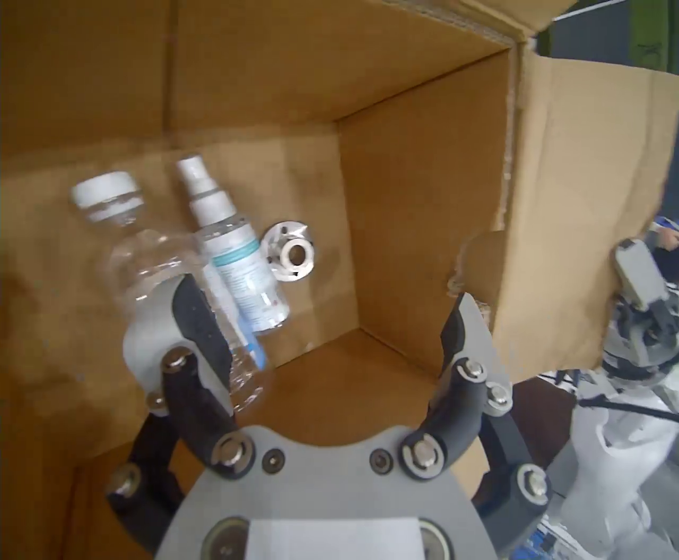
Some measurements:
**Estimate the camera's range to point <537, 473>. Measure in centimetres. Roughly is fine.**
6

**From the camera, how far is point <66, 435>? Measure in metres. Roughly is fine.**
0.19

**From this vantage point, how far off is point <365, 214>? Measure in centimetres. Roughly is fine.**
26

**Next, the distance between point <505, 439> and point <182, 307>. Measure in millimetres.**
115

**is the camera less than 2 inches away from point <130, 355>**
no

